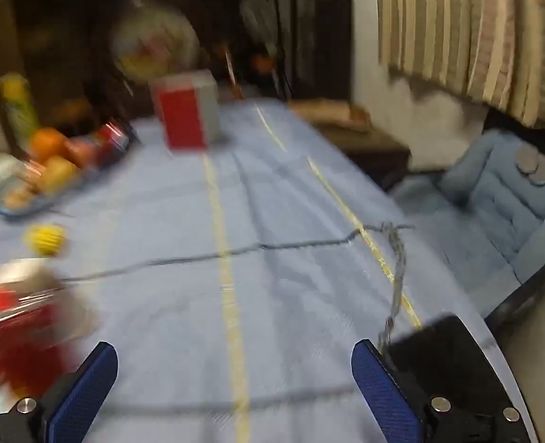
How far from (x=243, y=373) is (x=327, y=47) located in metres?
1.800

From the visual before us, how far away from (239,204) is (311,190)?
0.313 ft

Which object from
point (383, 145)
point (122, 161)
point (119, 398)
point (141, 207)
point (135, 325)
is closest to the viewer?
point (119, 398)

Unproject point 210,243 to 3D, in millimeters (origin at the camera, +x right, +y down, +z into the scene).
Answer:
(-68, 24, 314)

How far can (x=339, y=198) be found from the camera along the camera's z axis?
13.73 inches

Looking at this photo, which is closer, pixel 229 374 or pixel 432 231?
pixel 229 374

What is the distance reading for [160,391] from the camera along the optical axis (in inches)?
6.73

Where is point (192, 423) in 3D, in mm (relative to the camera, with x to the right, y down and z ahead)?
(-50, 132, 152)

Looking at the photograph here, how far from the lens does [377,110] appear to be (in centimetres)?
153.4

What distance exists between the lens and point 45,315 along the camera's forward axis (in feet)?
0.488

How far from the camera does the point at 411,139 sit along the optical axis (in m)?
1.302

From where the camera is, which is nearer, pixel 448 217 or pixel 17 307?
pixel 17 307

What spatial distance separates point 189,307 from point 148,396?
0.088 meters

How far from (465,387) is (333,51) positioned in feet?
5.899

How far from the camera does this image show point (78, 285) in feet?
0.882

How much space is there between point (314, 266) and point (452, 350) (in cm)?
14.9

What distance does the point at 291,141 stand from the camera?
0.549m

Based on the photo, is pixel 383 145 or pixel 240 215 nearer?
pixel 240 215

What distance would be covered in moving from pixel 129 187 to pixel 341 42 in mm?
1586

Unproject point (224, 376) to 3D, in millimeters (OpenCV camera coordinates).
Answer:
(-32, 109, 183)

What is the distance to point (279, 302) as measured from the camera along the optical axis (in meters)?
0.238

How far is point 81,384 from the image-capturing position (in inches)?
2.68

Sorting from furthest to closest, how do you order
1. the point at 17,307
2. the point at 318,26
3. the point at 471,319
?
the point at 318,26, the point at 471,319, the point at 17,307
